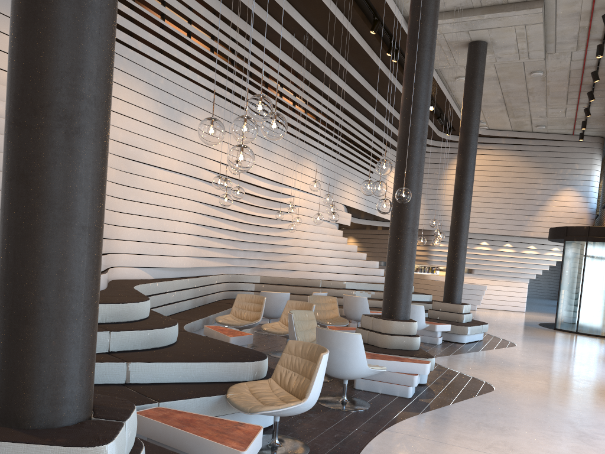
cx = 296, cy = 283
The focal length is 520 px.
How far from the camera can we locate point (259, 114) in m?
3.24

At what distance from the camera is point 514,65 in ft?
39.1

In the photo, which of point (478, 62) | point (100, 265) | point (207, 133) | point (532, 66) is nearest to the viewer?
point (100, 265)

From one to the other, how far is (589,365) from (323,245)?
6.03 metres

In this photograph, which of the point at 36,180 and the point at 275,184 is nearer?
the point at 36,180

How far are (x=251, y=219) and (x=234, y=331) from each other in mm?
4277

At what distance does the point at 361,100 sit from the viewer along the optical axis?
43.8 ft

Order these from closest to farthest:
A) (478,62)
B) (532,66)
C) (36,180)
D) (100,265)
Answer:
(36,180) → (100,265) → (478,62) → (532,66)

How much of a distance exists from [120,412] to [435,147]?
1778cm

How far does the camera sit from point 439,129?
1720 centimetres

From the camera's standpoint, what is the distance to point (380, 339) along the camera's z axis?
6580 millimetres

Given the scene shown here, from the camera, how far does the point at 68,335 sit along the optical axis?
198 centimetres

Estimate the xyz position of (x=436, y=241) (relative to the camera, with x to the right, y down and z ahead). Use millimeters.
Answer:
(2592, -773, 9611)

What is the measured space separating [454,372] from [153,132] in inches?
211

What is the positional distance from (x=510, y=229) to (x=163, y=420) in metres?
17.0

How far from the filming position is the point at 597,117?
50.0ft

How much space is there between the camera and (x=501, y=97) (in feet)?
46.5

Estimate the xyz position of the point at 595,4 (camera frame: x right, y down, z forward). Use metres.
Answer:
(5.14, -4.79, 8.96)

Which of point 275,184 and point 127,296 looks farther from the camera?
point 275,184

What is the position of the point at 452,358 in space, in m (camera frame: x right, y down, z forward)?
(2.49, 1.19, 8.28)

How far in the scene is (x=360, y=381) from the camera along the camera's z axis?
5.80 meters

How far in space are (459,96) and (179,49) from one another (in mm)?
9179
